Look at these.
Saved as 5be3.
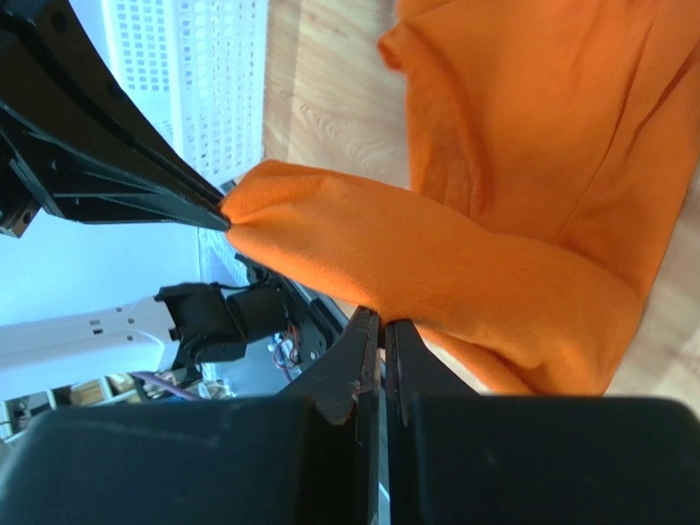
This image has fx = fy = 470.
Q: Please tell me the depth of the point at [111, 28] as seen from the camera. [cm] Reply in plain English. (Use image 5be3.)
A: I'd estimate 57.5 cm.
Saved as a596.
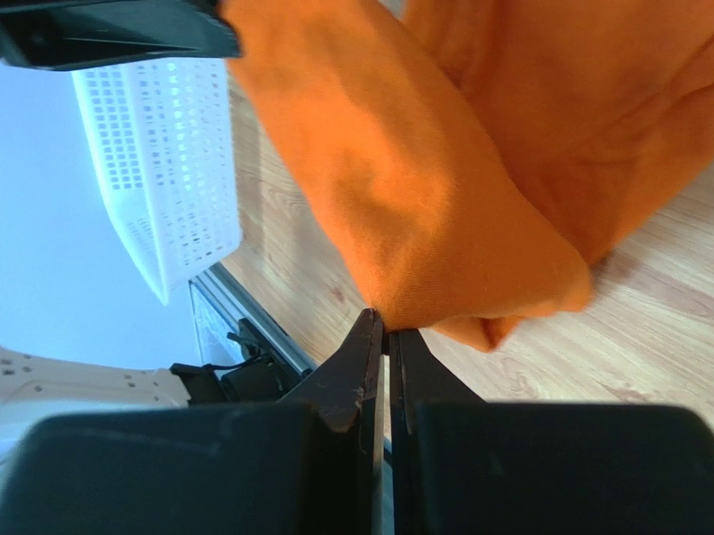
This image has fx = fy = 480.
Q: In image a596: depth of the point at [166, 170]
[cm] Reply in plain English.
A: About 46.4 cm from the camera.
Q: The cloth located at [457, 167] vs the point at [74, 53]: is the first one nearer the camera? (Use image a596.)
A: Yes
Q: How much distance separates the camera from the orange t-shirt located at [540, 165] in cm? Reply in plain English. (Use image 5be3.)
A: Its depth is about 25.0 cm.
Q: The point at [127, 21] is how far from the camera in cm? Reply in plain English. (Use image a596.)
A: About 18.3 cm from the camera.
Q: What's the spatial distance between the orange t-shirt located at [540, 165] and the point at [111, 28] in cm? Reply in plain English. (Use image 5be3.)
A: Looks like 55.2 cm.
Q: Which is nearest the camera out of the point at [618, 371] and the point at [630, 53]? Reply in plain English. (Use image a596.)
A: Closer: the point at [630, 53]
